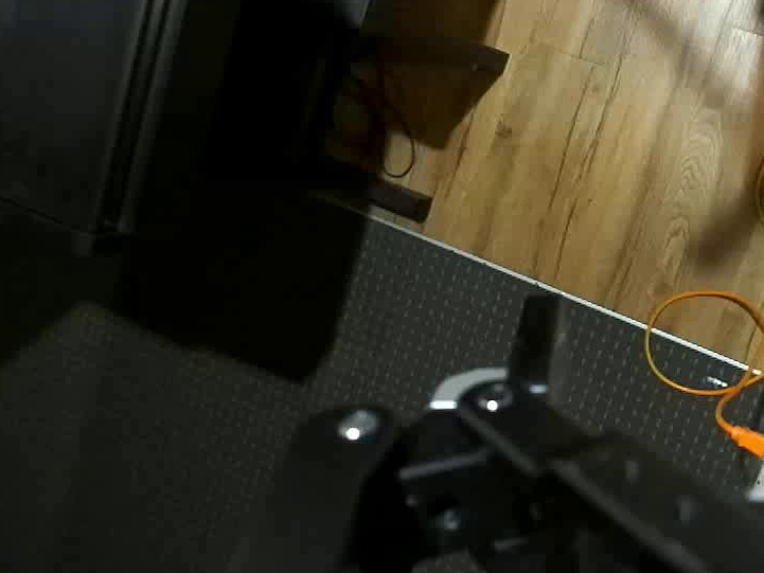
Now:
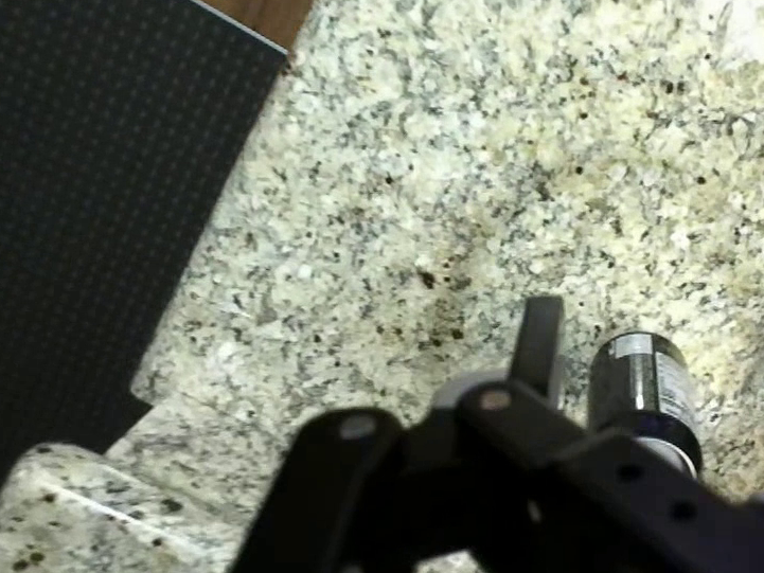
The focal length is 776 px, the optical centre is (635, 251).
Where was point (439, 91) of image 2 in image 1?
out of view
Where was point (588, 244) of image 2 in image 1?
out of view
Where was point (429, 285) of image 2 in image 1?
out of view
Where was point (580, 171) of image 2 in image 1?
out of view
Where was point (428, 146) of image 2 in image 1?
out of view
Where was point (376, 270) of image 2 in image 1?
out of view
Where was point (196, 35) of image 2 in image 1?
[569, 323]
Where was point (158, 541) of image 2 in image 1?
out of view
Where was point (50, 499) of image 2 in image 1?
out of view
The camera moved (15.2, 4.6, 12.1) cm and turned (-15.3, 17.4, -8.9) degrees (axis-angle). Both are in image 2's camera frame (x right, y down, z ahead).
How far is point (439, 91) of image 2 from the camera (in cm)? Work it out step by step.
In image 1: out of view, so can't triangulate
Depth by eye ≈ 45.7 cm
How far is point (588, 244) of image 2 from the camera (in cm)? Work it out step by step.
In image 1: out of view, so can't triangulate
Depth by eye ≈ 49.0 cm
